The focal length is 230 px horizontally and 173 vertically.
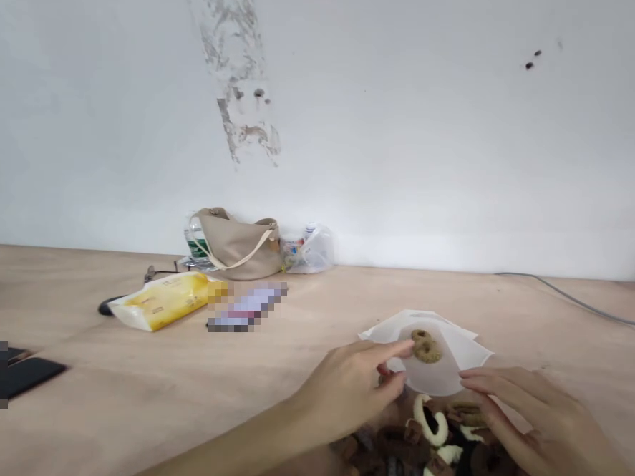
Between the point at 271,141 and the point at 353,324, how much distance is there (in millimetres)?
597

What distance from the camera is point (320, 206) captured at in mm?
631

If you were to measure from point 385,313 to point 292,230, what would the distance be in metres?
0.395

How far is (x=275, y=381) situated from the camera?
12.27 inches

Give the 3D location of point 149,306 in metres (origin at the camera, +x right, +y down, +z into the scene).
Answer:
(-0.280, 0.161, 0.466)

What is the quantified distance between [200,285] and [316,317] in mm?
268

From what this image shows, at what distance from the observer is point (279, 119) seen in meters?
0.588

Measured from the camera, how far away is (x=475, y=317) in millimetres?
368

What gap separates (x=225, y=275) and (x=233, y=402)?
41.4 centimetres

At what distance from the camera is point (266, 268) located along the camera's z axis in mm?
647

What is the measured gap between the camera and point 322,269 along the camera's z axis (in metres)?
0.621

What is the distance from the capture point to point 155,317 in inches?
18.24

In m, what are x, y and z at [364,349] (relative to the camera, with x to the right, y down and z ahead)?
(0.044, 0.139, 0.202)

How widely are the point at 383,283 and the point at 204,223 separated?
1.523 feet

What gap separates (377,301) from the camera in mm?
454

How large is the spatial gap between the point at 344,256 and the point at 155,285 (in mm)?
410

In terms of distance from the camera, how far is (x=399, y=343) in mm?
211

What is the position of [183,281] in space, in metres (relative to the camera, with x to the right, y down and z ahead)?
(-0.259, 0.118, 0.529)
